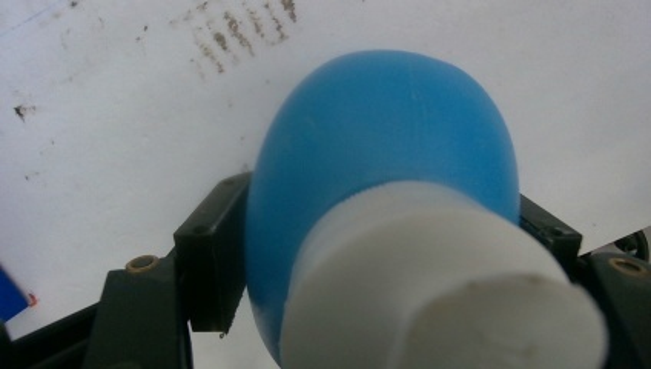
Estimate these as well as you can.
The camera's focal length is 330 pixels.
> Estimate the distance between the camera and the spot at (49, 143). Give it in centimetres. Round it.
21 cm
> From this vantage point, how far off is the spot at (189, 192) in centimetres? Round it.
22 cm
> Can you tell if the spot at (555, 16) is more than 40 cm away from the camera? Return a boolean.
false
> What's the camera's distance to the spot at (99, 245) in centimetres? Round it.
23 cm
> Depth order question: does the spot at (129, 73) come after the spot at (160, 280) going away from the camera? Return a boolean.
true
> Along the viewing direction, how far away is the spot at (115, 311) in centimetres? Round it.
7 cm
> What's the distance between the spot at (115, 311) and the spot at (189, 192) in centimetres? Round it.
16 cm
